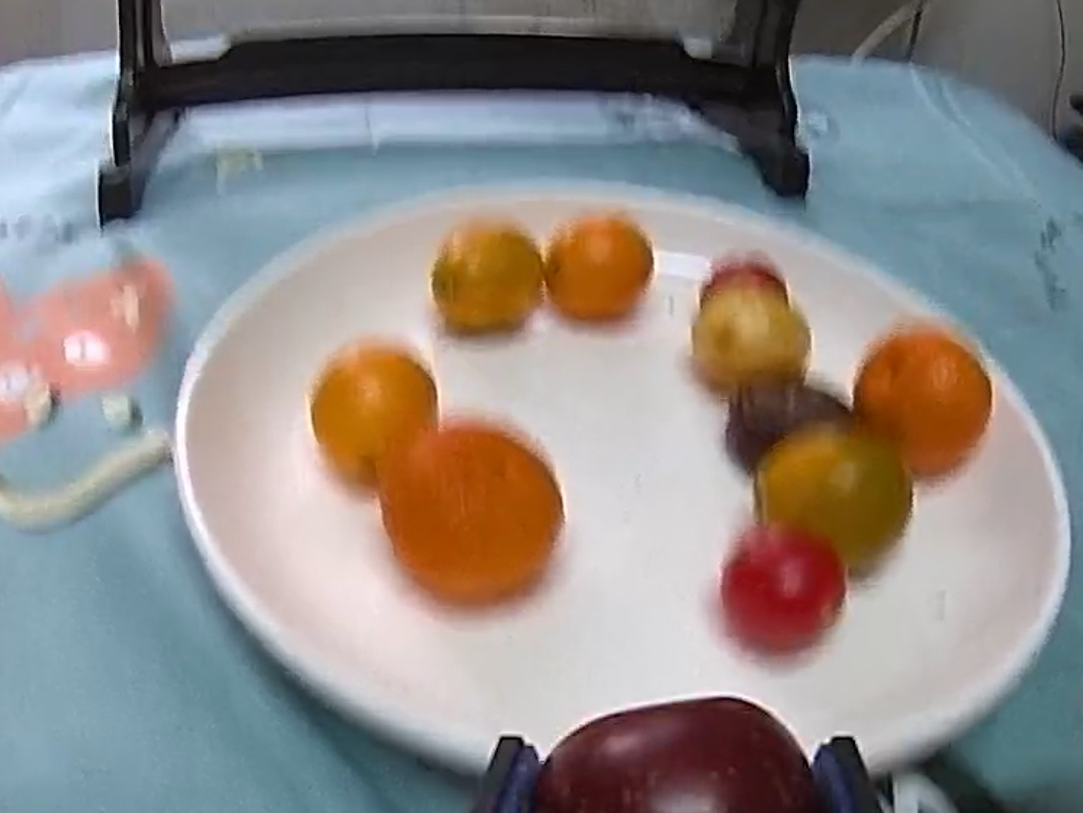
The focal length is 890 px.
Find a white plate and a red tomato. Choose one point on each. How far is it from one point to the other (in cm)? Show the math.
White plate: pixel (958, 609), depth ≈ 23.7 cm
Red tomato: pixel (781, 582), depth ≈ 20.8 cm
Difference in the image plane ≈ 5.4 cm
Depth difference = 23.7 - 20.8 = 2.9 cm
Distance = √(difference in the image plane² + depth difference²) = √(5.4² + 2.9²) = 6.1 cm
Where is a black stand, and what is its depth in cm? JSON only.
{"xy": [741, 84], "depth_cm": 46.8}
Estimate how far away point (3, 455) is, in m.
0.219
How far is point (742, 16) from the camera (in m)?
0.463
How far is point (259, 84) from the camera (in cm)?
37.7
